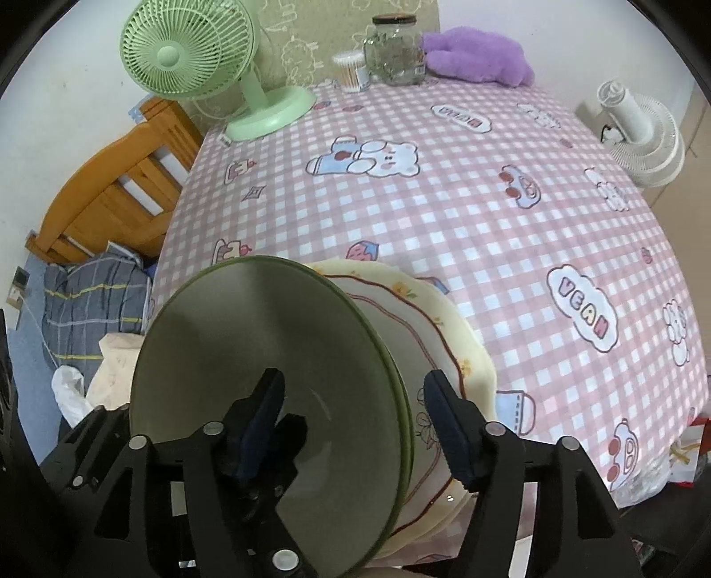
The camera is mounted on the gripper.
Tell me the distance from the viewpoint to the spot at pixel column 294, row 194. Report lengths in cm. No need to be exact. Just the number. 28
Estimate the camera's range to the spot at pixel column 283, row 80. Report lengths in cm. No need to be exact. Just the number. 40
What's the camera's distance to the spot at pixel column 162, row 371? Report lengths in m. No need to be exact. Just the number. 0.10
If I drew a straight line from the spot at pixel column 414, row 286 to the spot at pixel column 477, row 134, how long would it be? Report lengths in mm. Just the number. 264
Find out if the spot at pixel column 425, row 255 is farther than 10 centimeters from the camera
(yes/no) Yes
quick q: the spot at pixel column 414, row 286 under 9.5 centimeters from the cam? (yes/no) No
